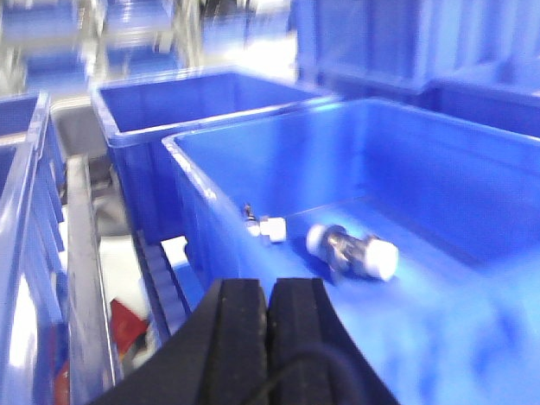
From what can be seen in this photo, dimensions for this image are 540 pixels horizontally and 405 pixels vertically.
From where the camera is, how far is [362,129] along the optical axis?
0.632 metres

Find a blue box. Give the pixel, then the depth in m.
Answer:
[477, 177], 0.479 m

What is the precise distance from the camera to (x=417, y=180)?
22.37 inches

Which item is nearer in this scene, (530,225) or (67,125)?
(530,225)

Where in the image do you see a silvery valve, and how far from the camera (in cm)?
[352,250], 48.0 cm

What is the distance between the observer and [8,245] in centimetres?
29.4

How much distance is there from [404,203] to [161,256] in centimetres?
34.3

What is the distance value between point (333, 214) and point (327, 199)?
33 mm

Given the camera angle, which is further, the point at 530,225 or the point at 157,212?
the point at 157,212

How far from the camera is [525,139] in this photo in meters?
0.426

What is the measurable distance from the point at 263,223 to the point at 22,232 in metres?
0.294

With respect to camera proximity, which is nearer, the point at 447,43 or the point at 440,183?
the point at 440,183

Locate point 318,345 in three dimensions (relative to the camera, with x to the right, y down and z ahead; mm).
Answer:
(10, 29, 89)

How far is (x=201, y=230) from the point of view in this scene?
433 millimetres

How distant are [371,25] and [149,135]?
459mm

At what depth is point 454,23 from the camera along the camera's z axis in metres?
0.691

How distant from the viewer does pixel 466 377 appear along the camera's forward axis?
26.7 centimetres

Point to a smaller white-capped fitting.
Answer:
[267,228]

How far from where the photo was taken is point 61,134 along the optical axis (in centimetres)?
100.3

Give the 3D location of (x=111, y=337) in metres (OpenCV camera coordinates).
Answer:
(-0.167, 0.141, 0.454)
